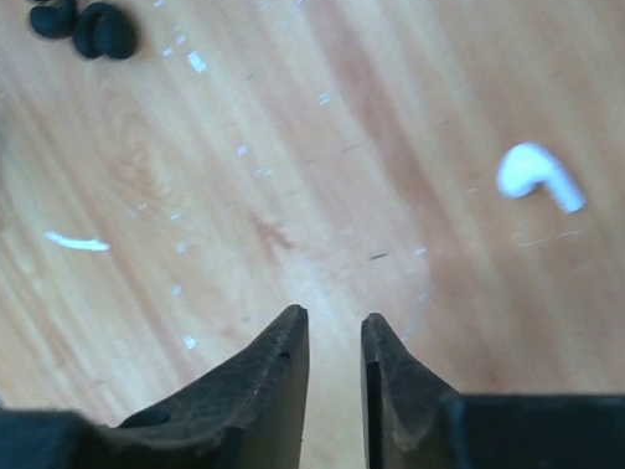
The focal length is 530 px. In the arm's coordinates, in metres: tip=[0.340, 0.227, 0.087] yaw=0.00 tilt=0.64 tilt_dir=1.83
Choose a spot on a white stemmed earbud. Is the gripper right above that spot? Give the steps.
White stemmed earbud: pixel (528, 166)
Going straight down, the gripper lands at: (374, 255)
Error right in the picture ≈ 0.057 m
Error up in the picture ≈ 0.036 m
Picture right, in the arm's axes = (cos(yaw), sin(yaw)) = (cos(0.00), sin(0.00)) = (1.000, 0.000)
Picture up, in the arm's axes = (-sin(yaw), cos(yaw)) = (0.000, 1.000)
Move = error right × picture right + error up × picture up = 0.057 × (1.000, 0.000) + 0.036 × (0.000, 1.000) = (0.057, 0.036) m
Target = tip + move = (0.340, 0.227) + (0.057, 0.036) = (0.397, 0.263) m
Length of the move = √(0.057² + 0.036²) = 0.067 m
Lined up (within 0.02 m)? 0.067 ≥ 0.02, so no
